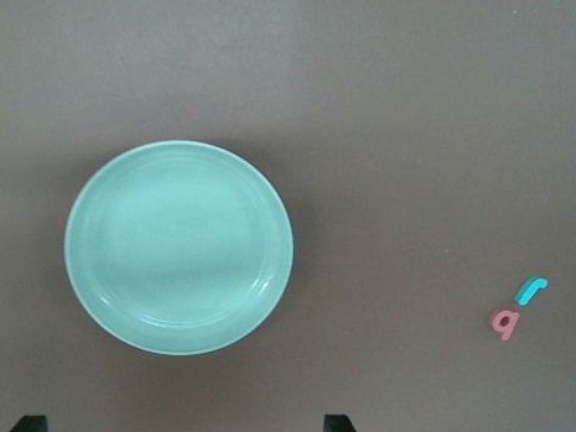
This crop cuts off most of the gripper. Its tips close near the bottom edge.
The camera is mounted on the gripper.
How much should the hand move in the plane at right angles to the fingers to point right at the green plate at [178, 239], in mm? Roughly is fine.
To face the green plate head-on, the hand should translate 24 mm left and 44 mm up.
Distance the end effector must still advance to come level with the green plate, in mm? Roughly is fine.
Measured along the approach axis, the fingertips are short of the green plate by 276 mm.
